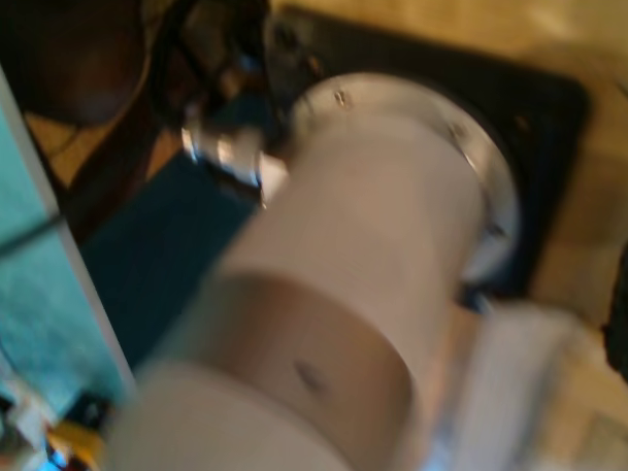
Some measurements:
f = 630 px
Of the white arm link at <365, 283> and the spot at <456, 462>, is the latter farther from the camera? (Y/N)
Y

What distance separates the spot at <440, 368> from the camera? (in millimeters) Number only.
402

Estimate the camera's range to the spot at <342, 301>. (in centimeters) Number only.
20.4

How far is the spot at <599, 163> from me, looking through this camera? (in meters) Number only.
0.261

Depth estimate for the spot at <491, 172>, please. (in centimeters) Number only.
28.0

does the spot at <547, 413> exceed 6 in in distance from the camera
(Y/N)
Y

